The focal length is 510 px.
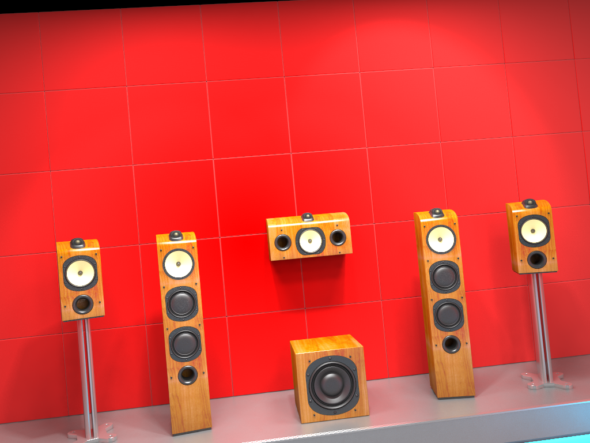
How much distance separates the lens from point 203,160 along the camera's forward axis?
10.6ft

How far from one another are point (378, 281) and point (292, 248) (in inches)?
26.0

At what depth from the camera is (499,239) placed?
3400 millimetres

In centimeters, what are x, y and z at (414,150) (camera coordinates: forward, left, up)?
(337, -79, 47)

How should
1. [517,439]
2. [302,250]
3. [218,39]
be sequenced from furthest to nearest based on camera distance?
[218,39]
[302,250]
[517,439]

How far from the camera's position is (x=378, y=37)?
11.1ft

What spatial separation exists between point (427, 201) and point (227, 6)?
71.3 inches

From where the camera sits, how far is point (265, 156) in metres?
3.28

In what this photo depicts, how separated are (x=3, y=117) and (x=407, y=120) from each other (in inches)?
100

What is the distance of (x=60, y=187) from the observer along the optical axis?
10.4 ft

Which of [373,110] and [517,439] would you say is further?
[373,110]

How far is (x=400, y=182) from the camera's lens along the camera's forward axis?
3.36 metres

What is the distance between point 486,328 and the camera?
11.0 feet

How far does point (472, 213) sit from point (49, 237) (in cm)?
271

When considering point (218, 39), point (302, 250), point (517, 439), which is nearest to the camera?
point (517, 439)

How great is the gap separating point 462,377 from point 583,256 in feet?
4.50

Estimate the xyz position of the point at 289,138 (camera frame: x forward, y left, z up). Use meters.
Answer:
(3.30, 0.04, 0.54)

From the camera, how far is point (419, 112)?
3.38 m

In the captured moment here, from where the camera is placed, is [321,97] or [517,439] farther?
[321,97]

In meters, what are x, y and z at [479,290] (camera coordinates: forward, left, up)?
(3.38, -1.22, -0.46)

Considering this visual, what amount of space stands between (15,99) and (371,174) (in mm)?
2280

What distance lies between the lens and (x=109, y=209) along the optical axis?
3.18 m

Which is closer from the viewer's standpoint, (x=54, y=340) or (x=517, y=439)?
(x=517, y=439)
